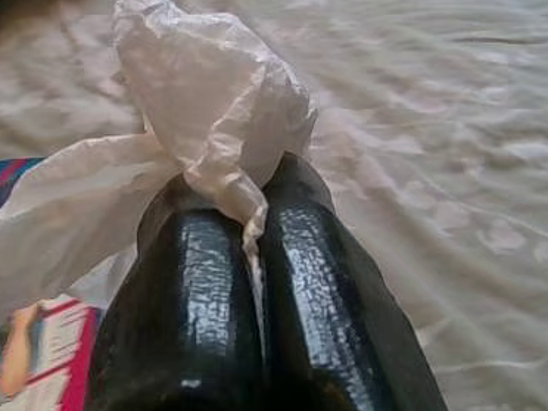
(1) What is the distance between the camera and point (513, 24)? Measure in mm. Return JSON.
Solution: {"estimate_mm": 447}
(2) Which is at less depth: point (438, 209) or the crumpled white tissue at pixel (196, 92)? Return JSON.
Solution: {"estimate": "crumpled white tissue at pixel (196, 92)"}
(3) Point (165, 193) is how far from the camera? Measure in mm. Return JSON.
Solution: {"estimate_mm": 76}
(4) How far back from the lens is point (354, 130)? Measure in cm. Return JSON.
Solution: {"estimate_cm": 37.4}
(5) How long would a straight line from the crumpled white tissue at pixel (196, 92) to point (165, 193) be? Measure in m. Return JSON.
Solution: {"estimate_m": 0.015}
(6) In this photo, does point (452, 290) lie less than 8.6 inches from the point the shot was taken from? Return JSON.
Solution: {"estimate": false}
